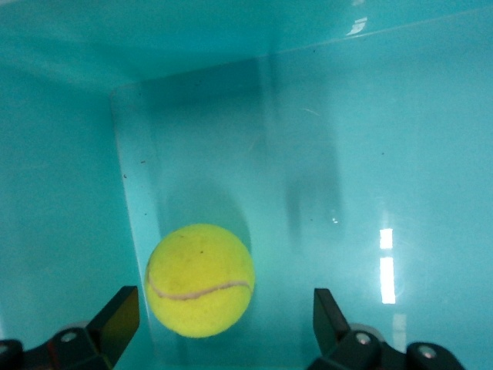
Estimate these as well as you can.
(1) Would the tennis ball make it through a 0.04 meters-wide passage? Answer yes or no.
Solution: no
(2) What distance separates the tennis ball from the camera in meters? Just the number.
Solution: 0.152
